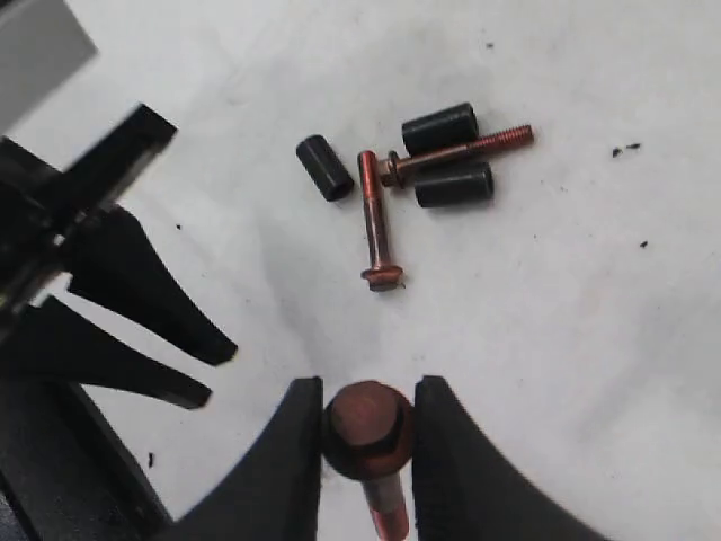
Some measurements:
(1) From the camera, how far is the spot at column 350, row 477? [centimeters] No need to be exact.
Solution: About 10 centimeters from the camera.
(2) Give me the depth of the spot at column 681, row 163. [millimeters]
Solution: Roughly 220 millimeters from the viewpoint.
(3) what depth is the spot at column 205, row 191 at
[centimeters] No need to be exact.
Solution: Depth: 32 centimeters.
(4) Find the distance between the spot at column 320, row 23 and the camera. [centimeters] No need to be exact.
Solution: About 30 centimeters.
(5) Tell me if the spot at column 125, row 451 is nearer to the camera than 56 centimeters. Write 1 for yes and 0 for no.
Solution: 1
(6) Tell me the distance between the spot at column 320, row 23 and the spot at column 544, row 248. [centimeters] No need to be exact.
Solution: 17 centimeters or so.
